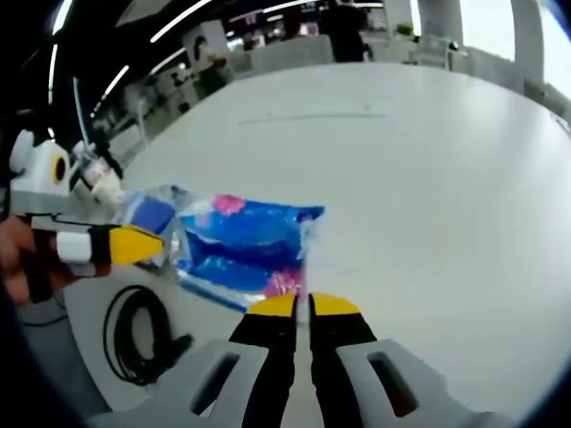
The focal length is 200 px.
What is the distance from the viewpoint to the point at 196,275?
161 millimetres

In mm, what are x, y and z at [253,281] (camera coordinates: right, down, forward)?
(-25, 52, 148)

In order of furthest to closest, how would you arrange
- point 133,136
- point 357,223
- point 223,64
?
point 223,64, point 133,136, point 357,223

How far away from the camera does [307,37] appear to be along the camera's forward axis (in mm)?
685

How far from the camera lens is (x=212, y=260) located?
0.17 meters

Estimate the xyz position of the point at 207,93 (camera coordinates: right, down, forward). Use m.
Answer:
(-1.379, -2.050, 2.817)

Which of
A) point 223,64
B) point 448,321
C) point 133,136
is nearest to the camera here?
point 448,321

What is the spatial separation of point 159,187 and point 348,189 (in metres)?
0.30

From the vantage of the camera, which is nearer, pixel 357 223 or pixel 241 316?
pixel 241 316

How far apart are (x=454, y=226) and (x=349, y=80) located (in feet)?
1.63

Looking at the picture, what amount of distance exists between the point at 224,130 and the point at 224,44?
11.690 feet

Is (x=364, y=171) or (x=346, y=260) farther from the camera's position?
(x=364, y=171)

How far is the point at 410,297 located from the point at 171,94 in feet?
16.19

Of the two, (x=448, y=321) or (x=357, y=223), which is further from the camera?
(x=357, y=223)

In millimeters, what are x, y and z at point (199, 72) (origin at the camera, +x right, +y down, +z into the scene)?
(-1500, -2352, 2510)

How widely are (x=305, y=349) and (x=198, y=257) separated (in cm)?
12.0

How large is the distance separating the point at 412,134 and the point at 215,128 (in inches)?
15.89

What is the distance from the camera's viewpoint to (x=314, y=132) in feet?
0.92

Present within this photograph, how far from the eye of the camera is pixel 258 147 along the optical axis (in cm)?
29.4

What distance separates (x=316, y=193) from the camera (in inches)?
7.86

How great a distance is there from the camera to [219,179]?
265 mm

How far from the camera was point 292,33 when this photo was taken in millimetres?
1738

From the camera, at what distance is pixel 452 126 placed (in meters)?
0.22
